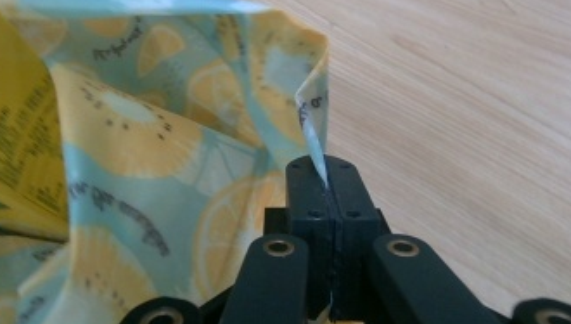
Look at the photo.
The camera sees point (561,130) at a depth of 18.0 cm.
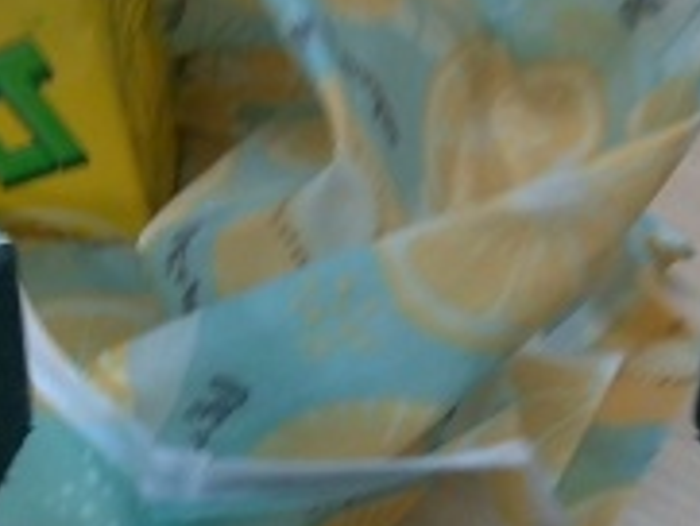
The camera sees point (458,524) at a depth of 18.5 cm.
